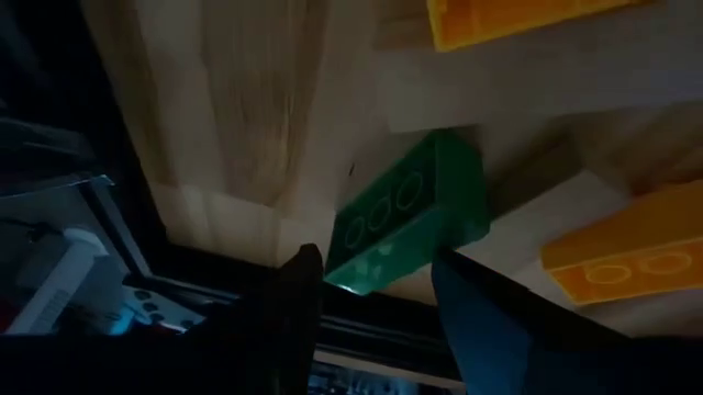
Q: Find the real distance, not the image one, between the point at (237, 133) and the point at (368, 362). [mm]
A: 208
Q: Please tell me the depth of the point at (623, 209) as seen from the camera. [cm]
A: 10.5
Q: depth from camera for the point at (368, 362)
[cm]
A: 26.5
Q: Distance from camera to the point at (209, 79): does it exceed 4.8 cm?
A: Yes.
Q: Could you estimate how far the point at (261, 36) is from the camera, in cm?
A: 9.4
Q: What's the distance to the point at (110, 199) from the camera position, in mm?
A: 140
